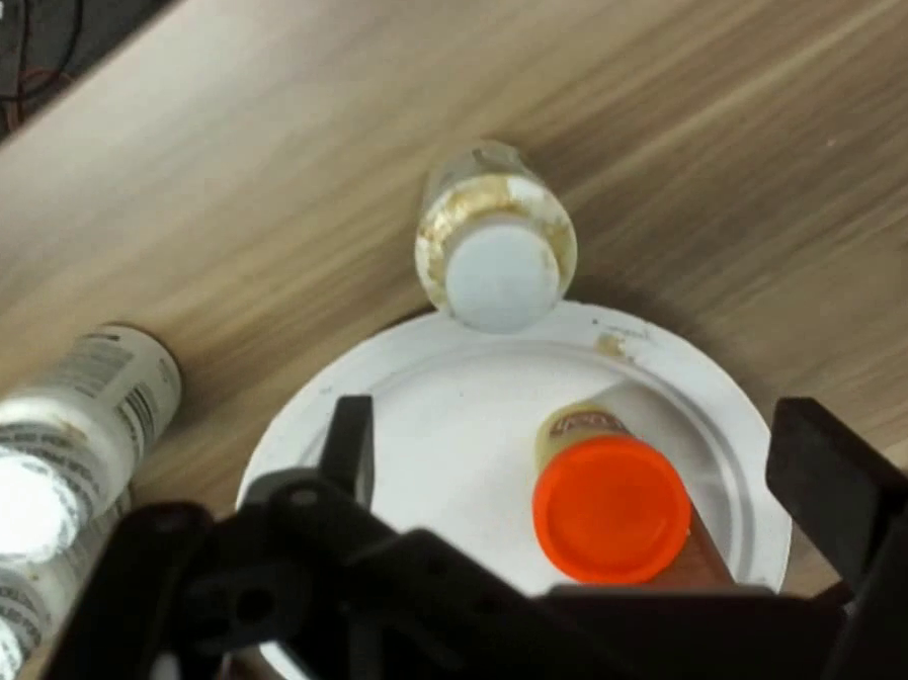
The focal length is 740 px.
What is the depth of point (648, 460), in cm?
23.8
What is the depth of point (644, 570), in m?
0.250
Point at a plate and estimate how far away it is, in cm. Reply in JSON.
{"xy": [465, 388], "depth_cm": 28.5}
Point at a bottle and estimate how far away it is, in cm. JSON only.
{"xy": [496, 231], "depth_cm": 16.7}
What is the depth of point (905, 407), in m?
0.290
